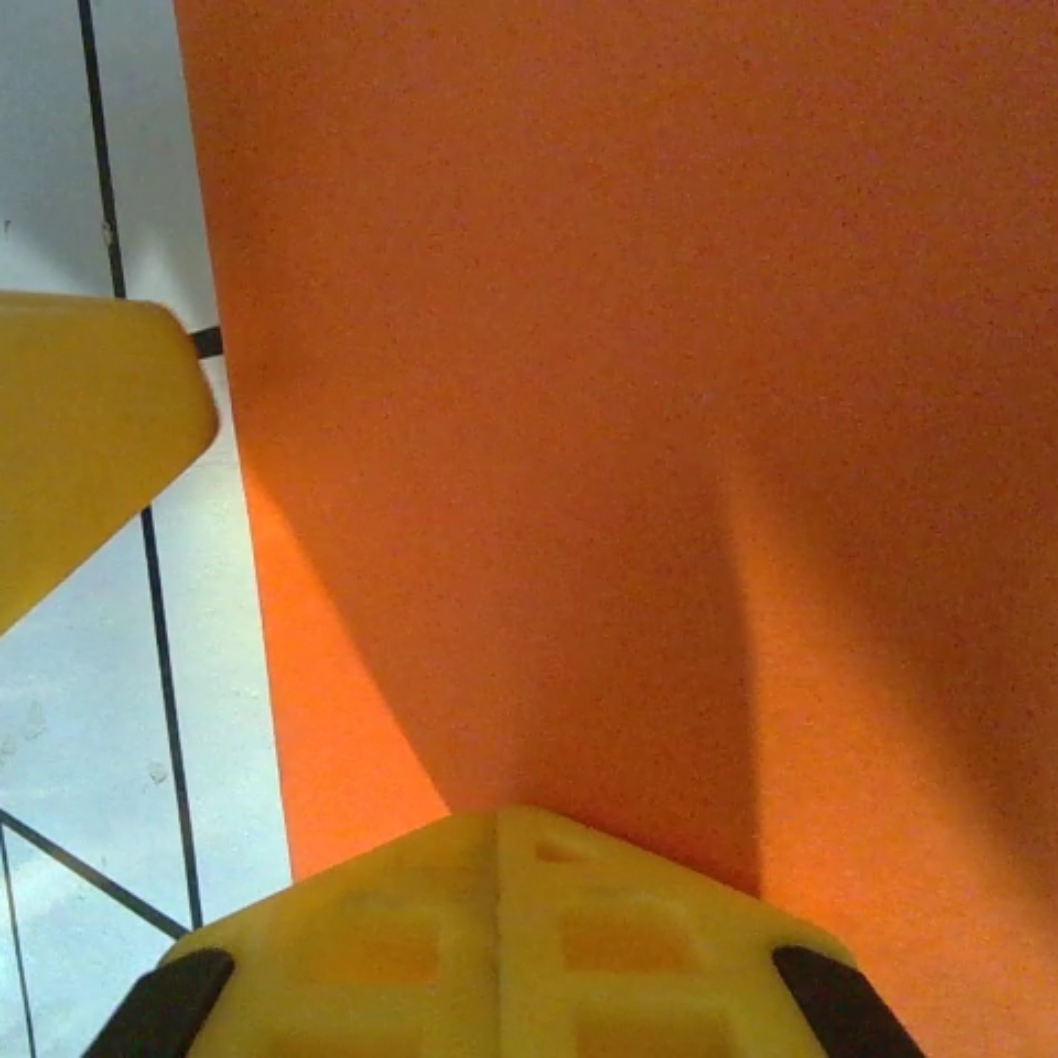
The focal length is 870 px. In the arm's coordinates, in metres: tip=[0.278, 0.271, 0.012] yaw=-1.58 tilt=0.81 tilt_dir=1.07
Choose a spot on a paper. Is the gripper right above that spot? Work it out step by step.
Paper: at (699, 397)
Spot straight below the gripper: (514, 850)
Offset right in the picture ≈ 0.023 m
Offset up in the picture ≈ 0.047 m
Picture right, in the arm's axes = (cos(yaw), sin(yaw)) = (cos(-1.58), sin(-1.58)) = (-0.009, -1.000)
Picture up, in the arm's axes = (-sin(yaw), cos(yaw)) = (1.000, -0.009)
Move = offset right × picture right + offset up × picture up = 0.023 × (-0.009, -1.000) + 0.047 × (1.000, -0.009) = (0.047, -0.023) m
Goal = tip + move = (0.278, 0.271) + (0.047, -0.023) = (0.325, 0.248) m
Length of the move = √(0.047² + (-0.023)²) = 0.052 m
Lined up (within 0.02 m)? 0.052 ≥ 0.02, so no
